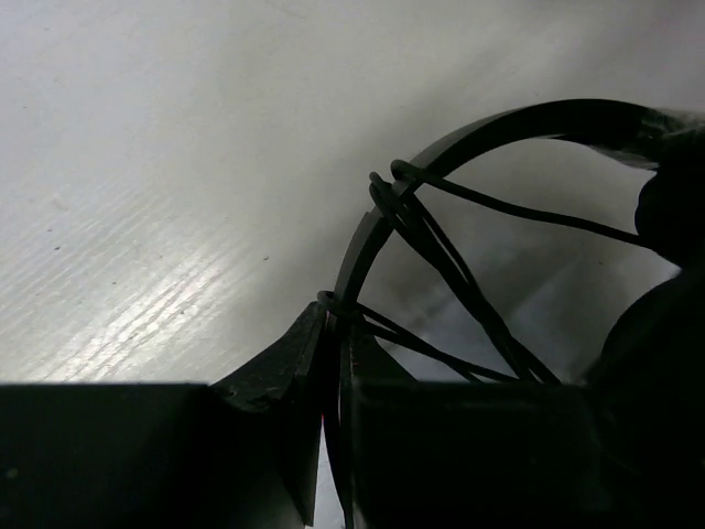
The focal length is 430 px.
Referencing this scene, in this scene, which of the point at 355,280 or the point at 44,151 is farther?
the point at 44,151

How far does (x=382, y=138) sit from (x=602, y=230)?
0.343ft

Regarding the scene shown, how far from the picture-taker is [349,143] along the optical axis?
16.8 cm

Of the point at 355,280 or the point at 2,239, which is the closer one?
the point at 355,280

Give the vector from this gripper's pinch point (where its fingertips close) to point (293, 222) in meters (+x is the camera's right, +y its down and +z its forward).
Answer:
(-0.016, -0.034, 0.016)

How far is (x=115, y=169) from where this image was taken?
0.506 feet

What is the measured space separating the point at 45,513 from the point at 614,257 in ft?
0.693

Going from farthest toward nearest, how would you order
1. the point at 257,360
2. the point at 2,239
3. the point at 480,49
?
the point at 480,49 > the point at 2,239 > the point at 257,360

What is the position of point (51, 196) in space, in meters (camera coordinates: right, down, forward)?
(-0.106, -0.025, 0.151)

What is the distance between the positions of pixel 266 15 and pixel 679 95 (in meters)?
0.181

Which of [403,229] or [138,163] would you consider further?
[138,163]

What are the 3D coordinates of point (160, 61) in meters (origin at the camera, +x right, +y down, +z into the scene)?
(-0.070, -0.075, 0.155)

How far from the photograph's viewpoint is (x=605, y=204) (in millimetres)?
187

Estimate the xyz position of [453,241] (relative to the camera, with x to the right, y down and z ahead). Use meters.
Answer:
(0.041, -0.011, 0.177)

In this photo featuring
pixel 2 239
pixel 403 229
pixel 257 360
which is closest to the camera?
pixel 257 360

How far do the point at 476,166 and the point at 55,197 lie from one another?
15.8cm

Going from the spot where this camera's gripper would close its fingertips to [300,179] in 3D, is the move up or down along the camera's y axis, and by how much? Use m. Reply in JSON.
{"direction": "up", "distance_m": 0.051}

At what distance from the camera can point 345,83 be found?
0.166 metres

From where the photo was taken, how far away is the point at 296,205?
165 millimetres

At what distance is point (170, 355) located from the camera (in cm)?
16.0

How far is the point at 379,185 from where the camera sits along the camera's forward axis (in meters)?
0.115

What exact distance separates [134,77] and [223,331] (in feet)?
0.319

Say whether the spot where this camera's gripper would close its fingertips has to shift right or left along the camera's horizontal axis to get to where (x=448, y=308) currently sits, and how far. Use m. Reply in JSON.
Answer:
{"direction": "right", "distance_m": 0.045}

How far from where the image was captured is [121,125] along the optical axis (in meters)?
0.154

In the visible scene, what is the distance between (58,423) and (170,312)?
0.135 meters

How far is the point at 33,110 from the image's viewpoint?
14.9cm

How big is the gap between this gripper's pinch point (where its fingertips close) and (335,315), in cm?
2.8
